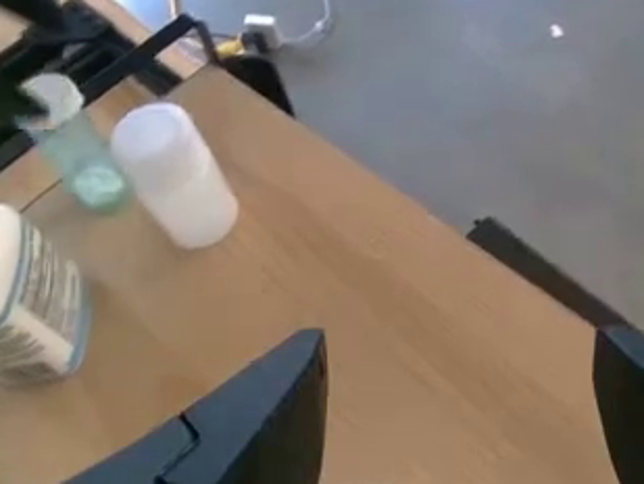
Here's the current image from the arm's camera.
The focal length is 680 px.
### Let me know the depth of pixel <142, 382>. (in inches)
11.1 in

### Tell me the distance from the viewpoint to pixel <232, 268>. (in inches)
11.9 in

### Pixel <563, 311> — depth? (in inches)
10.2 in

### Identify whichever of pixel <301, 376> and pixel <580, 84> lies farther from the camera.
pixel <580, 84>

